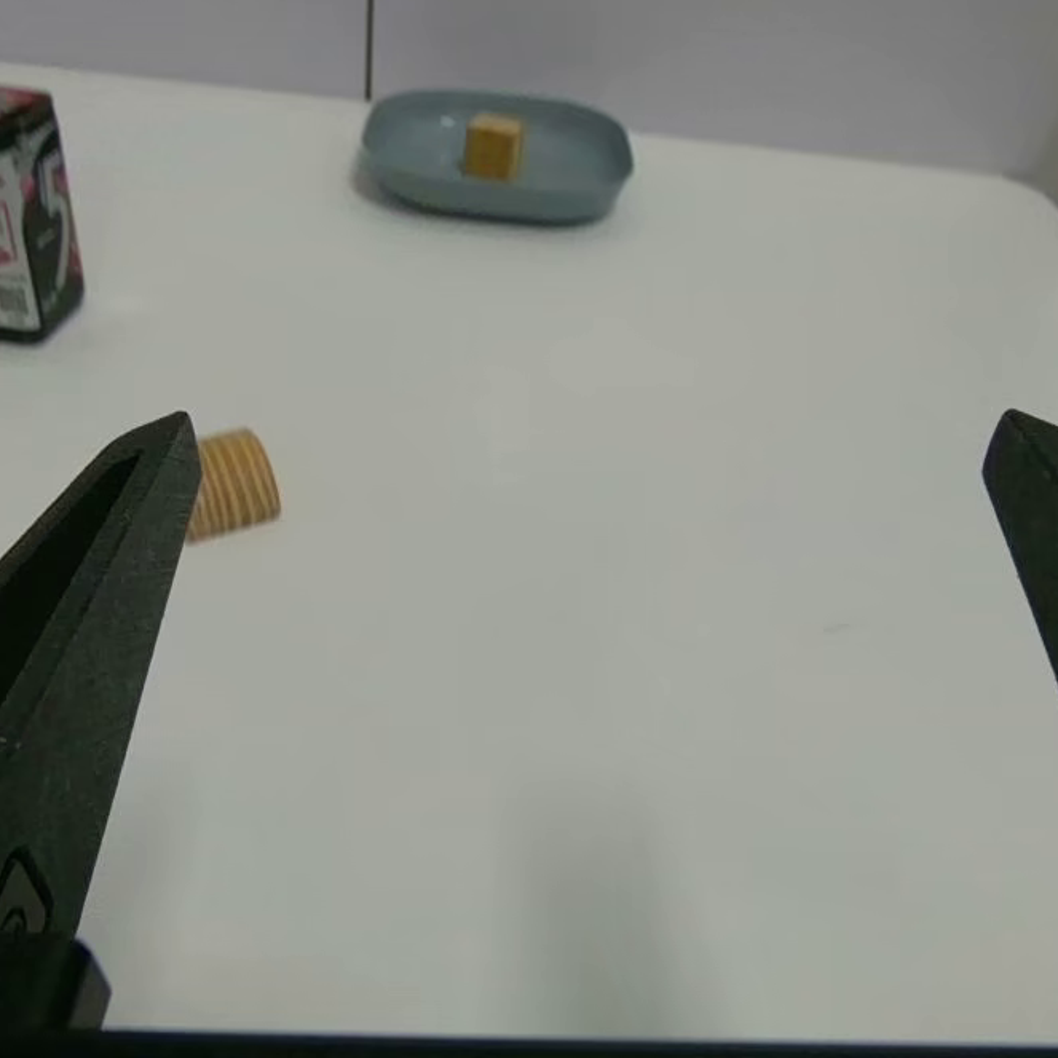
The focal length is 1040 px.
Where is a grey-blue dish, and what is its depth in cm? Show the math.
Position in the image: (417, 126)
Edges: (362, 141), (630, 170)
Span in the image = √((630 - 362)² + (170 - 141)²) = 270 px
Actual span ≈ 13.9 cm
Distance = focal length · actual span / span in the image = 1040 · 13.9 / 270 = 53.5 cm
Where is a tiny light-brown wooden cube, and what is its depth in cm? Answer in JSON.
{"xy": [495, 134], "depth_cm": 51.6}
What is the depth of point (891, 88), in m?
0.597
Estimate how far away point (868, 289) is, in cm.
47.9
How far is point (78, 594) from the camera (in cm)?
8.7
